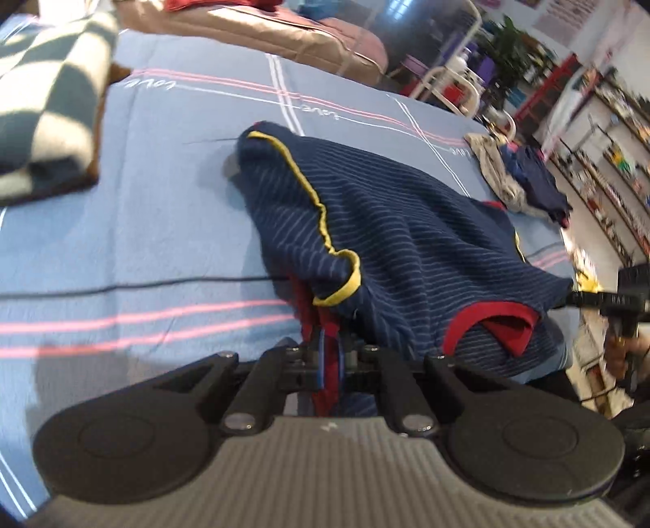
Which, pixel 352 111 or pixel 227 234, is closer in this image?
pixel 227 234

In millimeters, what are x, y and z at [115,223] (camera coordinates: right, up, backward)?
(-127, 22, -146)

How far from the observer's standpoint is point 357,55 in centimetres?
102.9

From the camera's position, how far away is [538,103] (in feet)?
7.25

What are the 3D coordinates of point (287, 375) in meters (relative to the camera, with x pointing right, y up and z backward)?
(-0.013, -0.037, -0.092)

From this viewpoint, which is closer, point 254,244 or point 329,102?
point 254,244

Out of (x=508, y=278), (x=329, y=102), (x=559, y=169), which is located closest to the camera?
(x=508, y=278)

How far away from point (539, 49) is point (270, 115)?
11.302 feet

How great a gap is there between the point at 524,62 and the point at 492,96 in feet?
6.51

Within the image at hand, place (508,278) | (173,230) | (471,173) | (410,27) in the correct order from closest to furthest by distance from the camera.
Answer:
(173,230), (508,278), (471,173), (410,27)

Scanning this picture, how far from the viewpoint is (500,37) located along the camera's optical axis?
6.815ft

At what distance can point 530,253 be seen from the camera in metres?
0.44

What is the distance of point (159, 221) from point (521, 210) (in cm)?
61.7

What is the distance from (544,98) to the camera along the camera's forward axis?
2.14 m

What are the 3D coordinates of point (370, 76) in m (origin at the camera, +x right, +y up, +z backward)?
(0.187, 0.819, -1.159)

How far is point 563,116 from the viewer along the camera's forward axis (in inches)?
78.04

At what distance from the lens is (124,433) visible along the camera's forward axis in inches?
1.83

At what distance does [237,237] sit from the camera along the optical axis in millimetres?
185

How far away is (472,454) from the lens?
46mm

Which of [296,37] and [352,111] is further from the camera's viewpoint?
[296,37]

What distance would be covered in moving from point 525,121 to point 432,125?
280.9 centimetres

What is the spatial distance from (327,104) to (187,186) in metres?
0.29

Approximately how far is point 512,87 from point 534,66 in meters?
0.38
